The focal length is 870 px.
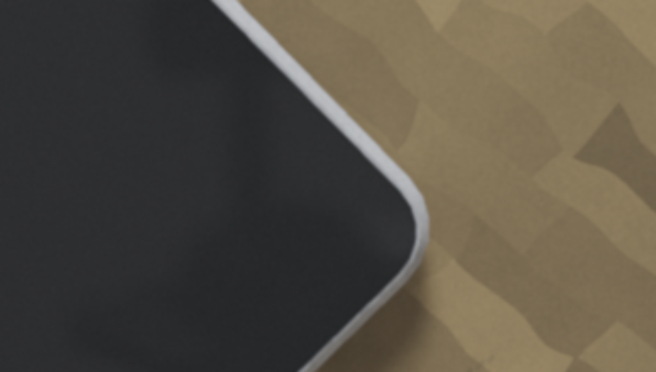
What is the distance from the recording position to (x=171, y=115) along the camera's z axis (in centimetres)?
11.3

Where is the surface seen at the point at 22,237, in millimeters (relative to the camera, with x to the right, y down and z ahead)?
(-38, 7, 114)

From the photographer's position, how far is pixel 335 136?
11.5cm

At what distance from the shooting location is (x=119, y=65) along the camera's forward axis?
4.39 inches

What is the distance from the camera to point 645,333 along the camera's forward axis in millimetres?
131

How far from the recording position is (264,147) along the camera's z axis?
114mm

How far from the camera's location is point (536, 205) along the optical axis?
0.415ft

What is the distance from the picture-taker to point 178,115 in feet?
0.371

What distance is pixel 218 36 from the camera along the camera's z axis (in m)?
0.112

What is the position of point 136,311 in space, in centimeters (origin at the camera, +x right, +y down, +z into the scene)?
(-2.5, 1.7, 11.7)
